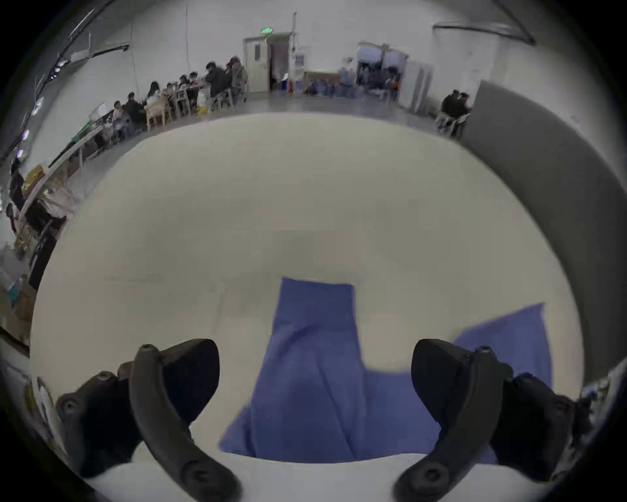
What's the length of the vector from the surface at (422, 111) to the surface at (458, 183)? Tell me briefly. Close to 645.9 centimeters.
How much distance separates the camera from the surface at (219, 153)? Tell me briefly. Its depth is about 43.3 centimeters.
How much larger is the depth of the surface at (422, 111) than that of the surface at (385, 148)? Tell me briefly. The surface at (422, 111) is farther by 368.5 centimeters.
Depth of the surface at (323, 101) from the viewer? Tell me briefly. Looks like 359.4 centimeters.
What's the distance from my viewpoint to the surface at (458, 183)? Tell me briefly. It's 43.4 centimeters away.
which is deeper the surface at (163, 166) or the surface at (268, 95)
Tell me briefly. The surface at (268, 95), I'd say.
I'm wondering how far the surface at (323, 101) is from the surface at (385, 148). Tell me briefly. Just about 457.3 centimeters.
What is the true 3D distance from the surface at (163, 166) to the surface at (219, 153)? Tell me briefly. It's about 19.9 centimeters.
